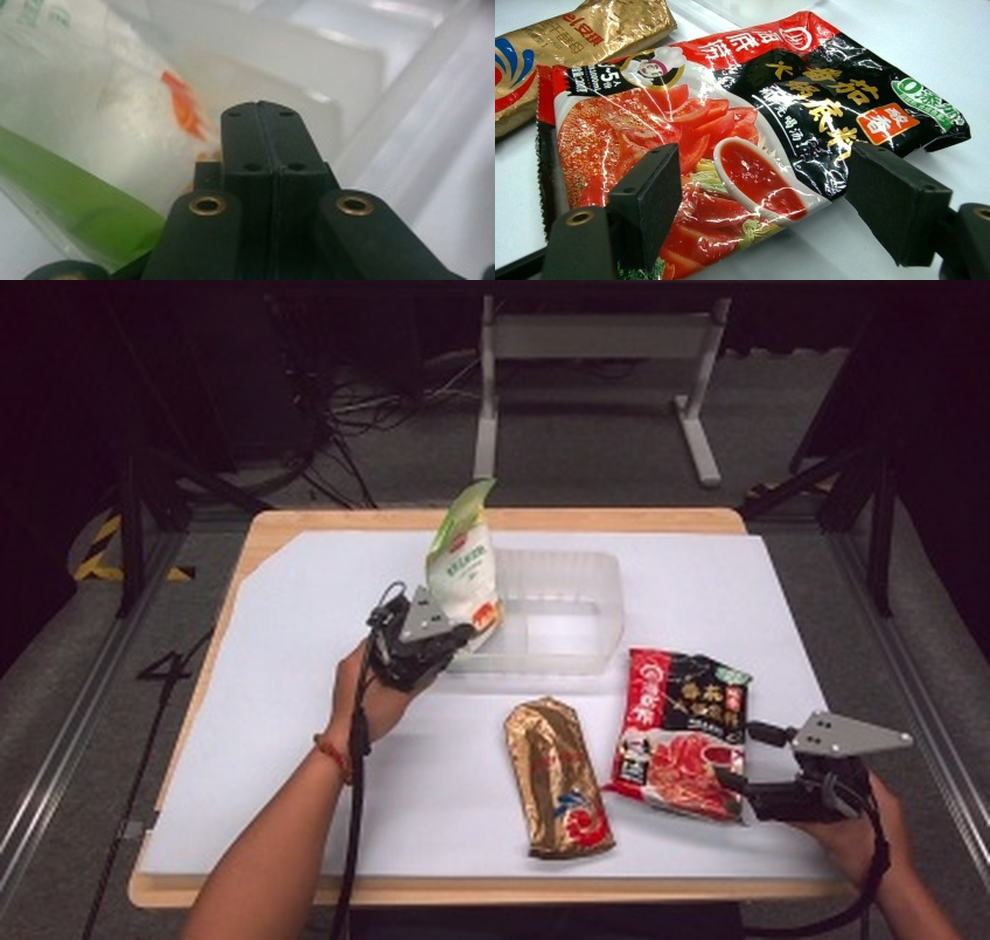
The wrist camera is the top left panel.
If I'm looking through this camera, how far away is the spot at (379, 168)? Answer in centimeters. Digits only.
20.1

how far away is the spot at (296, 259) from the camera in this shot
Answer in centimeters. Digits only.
8.7

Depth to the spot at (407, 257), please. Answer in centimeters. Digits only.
6.4

